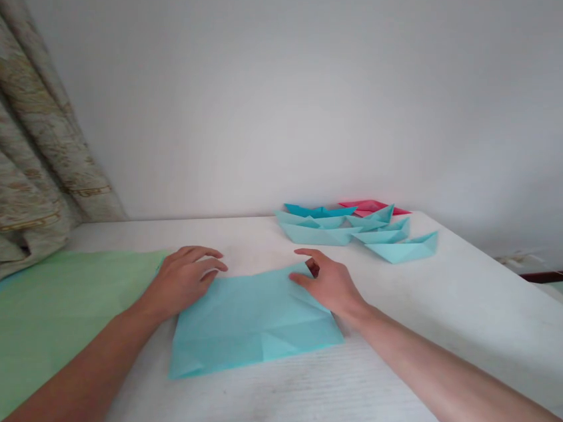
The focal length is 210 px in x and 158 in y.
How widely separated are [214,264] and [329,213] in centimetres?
33.0

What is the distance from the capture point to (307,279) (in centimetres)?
32.8

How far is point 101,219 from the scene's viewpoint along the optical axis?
0.49 m

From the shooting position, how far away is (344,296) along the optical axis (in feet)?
0.94

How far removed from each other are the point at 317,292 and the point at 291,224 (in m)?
0.21

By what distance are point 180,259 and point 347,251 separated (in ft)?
1.06

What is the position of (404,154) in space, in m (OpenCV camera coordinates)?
(0.390, -0.237, 0.641)

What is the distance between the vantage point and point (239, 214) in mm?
542

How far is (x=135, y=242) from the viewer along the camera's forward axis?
1.548 ft

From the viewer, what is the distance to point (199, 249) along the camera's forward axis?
1.114 ft

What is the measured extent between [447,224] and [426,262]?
1.644 ft

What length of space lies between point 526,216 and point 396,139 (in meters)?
0.82

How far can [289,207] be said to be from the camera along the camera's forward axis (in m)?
0.56

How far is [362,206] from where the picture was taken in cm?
56.9

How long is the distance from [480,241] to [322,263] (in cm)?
102.4

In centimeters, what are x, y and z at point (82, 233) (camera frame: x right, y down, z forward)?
(-46.7, 6.8, 48.8)

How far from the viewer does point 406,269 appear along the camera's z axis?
15.87 inches

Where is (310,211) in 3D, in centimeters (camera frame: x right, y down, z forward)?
(7.8, 0.0, 55.3)
